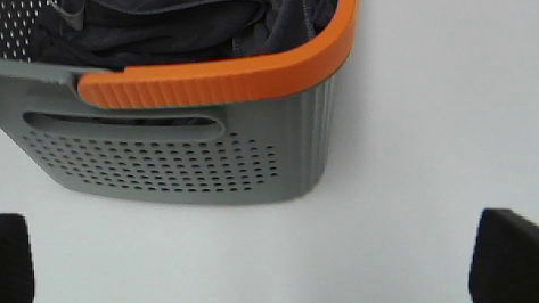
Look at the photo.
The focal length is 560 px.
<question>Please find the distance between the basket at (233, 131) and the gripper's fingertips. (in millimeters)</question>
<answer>Approximately 216 mm</answer>
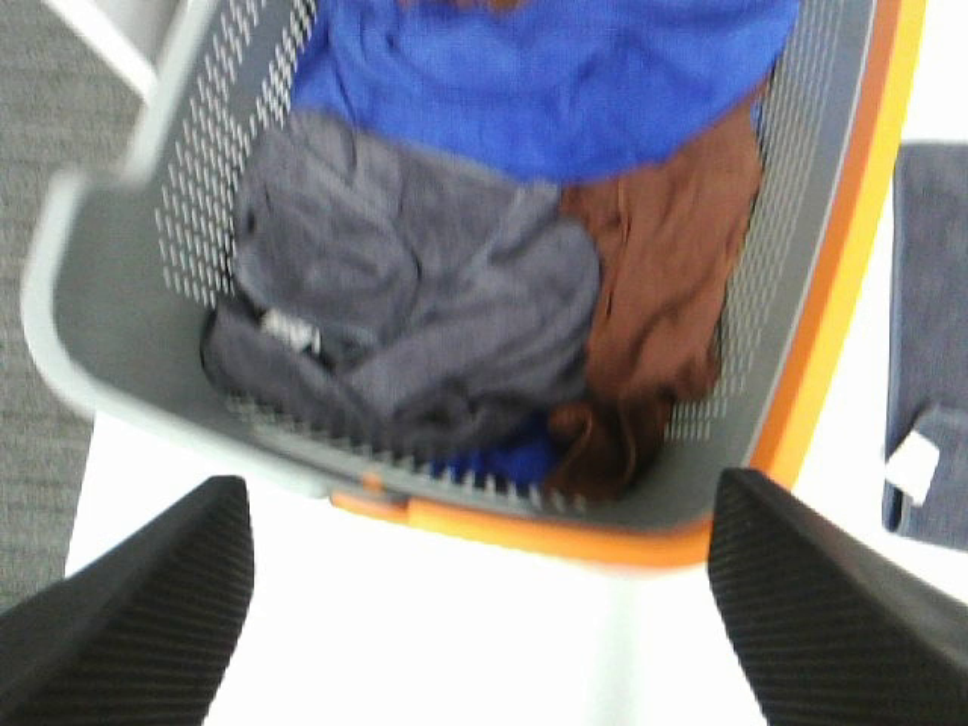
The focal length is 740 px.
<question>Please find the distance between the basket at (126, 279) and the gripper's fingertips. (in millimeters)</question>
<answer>Approximately 227 mm</answer>
